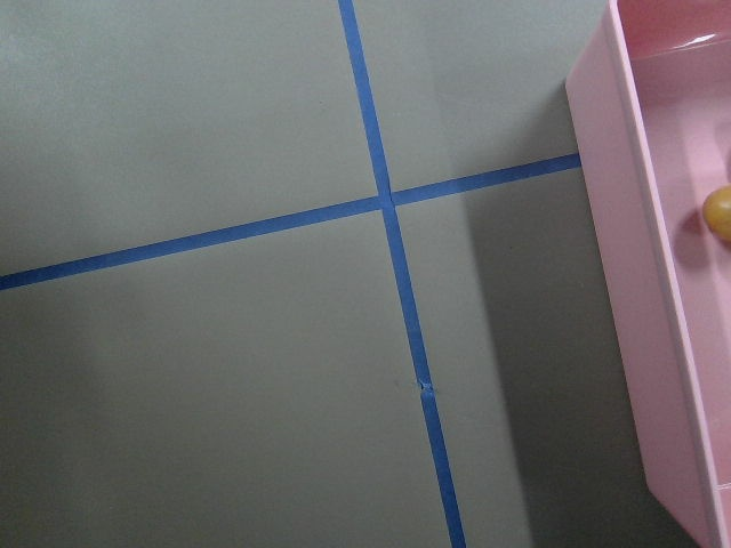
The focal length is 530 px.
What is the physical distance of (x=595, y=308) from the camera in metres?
0.369

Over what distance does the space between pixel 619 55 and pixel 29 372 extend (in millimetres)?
434

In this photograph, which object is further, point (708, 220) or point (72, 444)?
point (72, 444)

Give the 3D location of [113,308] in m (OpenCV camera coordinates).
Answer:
(-0.182, 0.023, 0.384)

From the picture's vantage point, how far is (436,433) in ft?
1.224

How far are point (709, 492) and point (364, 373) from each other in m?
0.209

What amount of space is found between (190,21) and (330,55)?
0.345 ft

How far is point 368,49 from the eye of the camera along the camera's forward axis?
1.237 ft

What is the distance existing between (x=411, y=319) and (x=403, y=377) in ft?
0.136

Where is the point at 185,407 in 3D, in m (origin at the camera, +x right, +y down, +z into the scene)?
(-0.129, 0.093, 0.381)

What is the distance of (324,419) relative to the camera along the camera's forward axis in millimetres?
377

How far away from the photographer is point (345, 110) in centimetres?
37.7

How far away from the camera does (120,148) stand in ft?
1.261

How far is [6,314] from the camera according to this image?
38.7cm

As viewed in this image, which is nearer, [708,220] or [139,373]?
[708,220]

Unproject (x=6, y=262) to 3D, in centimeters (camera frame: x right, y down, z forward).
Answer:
(-26.4, -1.1, 38.8)

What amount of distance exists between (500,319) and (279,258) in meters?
0.162

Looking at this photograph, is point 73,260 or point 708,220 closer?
point 708,220

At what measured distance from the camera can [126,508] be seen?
382mm

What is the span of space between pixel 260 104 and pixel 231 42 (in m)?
0.050

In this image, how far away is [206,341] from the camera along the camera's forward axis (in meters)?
0.381
